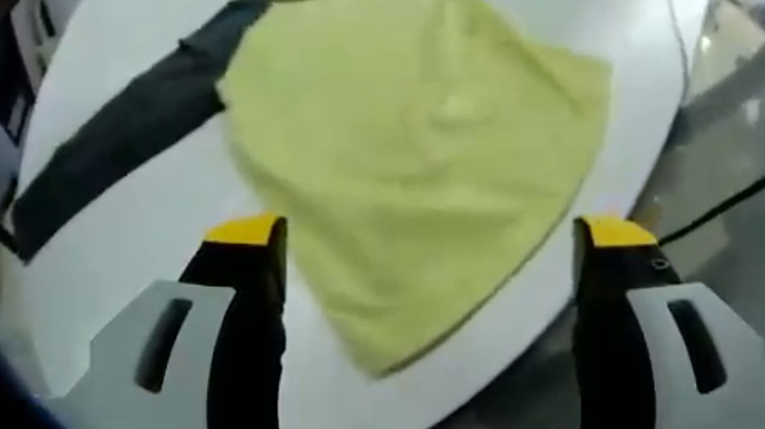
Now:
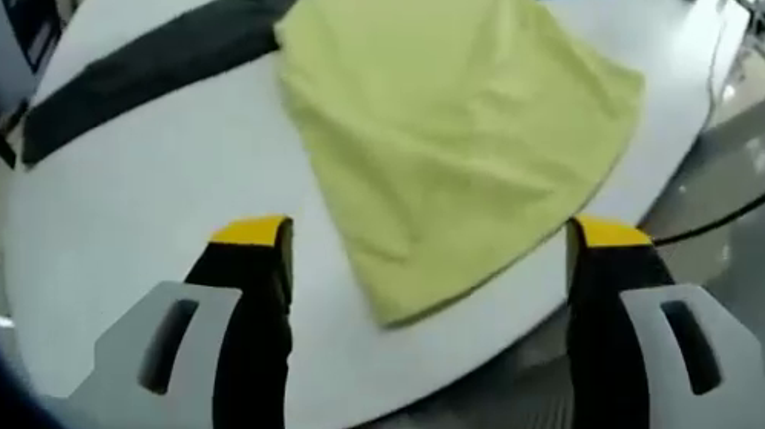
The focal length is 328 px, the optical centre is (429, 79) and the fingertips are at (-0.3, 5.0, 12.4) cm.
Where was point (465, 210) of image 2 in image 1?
[434, 250]
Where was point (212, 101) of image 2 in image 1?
[172, 174]
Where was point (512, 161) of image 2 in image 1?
[475, 188]
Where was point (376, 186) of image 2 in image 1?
[340, 241]
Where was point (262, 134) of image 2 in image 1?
[221, 201]
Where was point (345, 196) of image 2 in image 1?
[313, 257]
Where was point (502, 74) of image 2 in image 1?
[453, 92]
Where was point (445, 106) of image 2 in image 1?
[397, 141]
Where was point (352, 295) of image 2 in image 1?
[338, 352]
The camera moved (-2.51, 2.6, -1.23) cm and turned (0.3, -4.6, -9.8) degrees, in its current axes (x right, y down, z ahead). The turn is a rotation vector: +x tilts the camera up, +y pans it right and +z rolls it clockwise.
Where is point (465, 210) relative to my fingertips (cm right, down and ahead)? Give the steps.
Same point in image 1: (434, 250)
Lens distortion: too large to triangulate
Estimated depth ≈ 20.1 cm
Right of the camera ≈ 2.3 cm
Down from the camera ≈ 8.6 cm
From the fingertips = (right, down, depth) − fingertips = (2.3, 8.6, 20.1) − (-0.3, 5.0, 12.4) = (2.6, 3.6, 7.7) cm
Between the fingers? no
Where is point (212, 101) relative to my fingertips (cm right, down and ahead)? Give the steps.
Same point in image 1: (172, 174)
Lens distortion: too large to triangulate
Estimated depth ≈ 24.2 cm
Right of the camera ≈ -19.1 cm
Down from the camera ≈ 2.0 cm
From the fingertips = (right, down, depth) − fingertips = (-19.1, 2.0, 24.2) − (-0.3, 5.0, 12.4) = (-18.8, -3.0, 11.8) cm
Between the fingers? no
